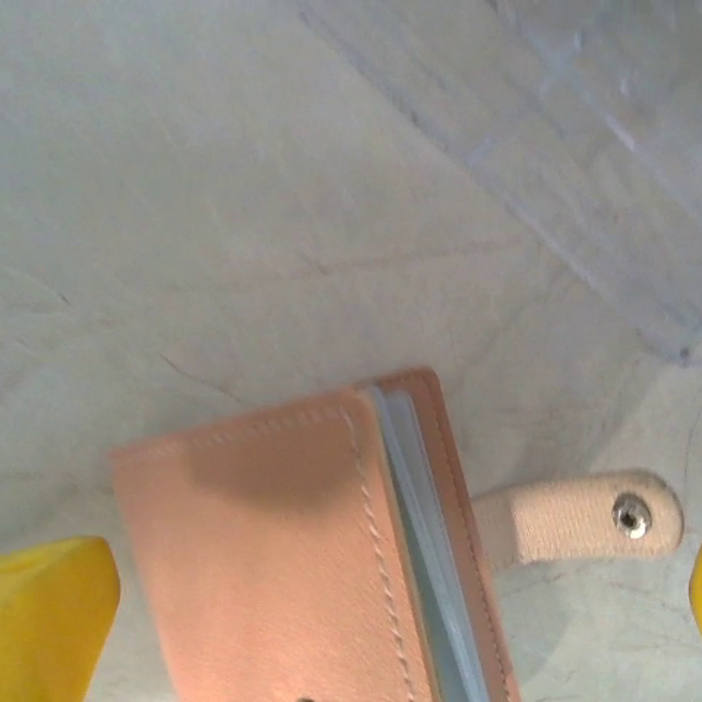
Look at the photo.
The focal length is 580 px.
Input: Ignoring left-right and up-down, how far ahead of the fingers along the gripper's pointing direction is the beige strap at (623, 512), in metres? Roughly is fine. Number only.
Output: 0.04
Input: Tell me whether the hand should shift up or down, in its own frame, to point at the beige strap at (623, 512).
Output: down
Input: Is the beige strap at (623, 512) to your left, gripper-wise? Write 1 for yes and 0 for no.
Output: 0
